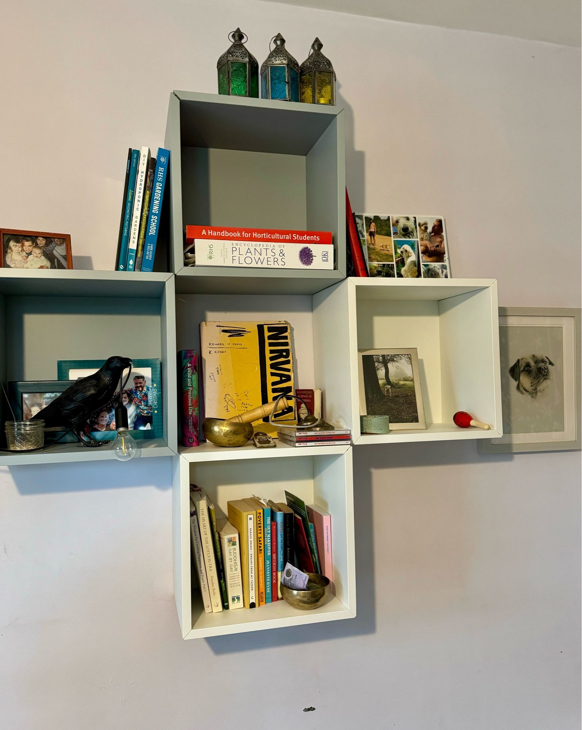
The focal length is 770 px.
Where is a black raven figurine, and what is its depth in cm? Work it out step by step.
Location: (84, 400)
Edge pixels: (45, 427), (128, 357)
Size in pixels = √((128 − 45)² + (427 − 357)²) = 109 px
Actual size ≈ 22.4 cm
Depth = focal length × actual size / size in pixels = 770 × 22.4 / 109 = 158.2 cm
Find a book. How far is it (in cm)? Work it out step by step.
Location: (263, 254)
Edge pixels: (194, 252), (333, 257)
Size in pixels = √((333 − 194)² + (257 − 252)²) = 139 px
Actual size ≈ 29.1 cm
Depth = focal length × actual size / size in pixels = 770 × 29.1 / 139 = 161.2 cm
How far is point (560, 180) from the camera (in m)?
2.122
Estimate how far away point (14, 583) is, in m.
1.710
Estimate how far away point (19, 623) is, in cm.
170.8
